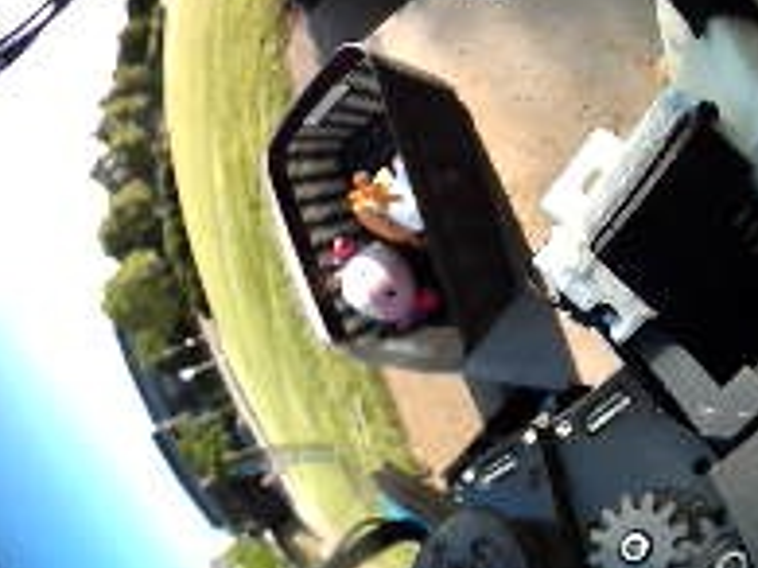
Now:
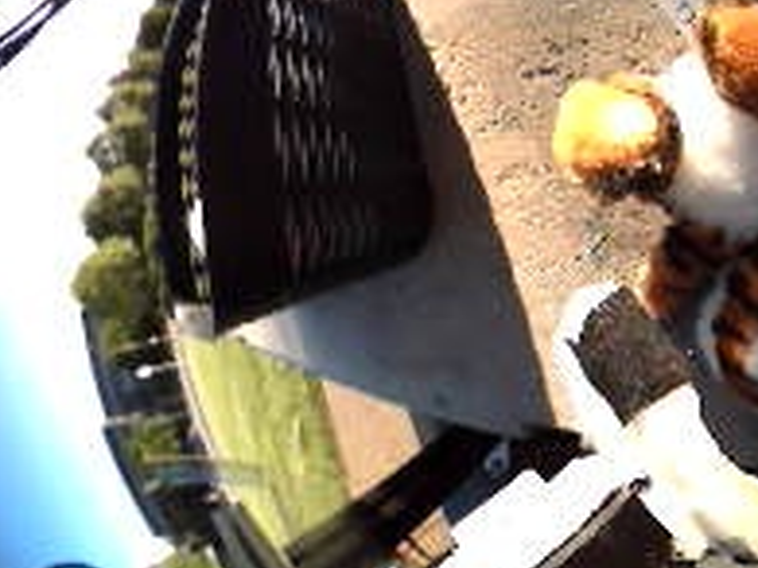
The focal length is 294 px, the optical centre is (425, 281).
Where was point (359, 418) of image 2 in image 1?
[418, 387]
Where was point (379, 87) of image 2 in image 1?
[486, 227]
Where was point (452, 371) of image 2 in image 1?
[528, 359]
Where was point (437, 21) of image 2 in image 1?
[511, 174]
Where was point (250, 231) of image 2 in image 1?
[472, 335]
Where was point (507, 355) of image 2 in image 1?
[556, 351]
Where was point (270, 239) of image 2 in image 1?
[475, 334]
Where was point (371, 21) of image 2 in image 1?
[472, 177]
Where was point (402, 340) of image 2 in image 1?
[496, 344]
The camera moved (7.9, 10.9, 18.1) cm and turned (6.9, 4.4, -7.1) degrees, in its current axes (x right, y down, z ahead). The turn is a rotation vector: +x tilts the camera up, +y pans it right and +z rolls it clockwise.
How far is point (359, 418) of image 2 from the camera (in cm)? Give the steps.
In image 1: (418, 387)
Lens distortion: too large to triangulate
Estimated depth ≈ 132.3 cm
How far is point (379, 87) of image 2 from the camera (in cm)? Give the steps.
In image 1: (486, 227)
Lens distortion: too large to triangulate
Estimated depth ≈ 16.5 cm
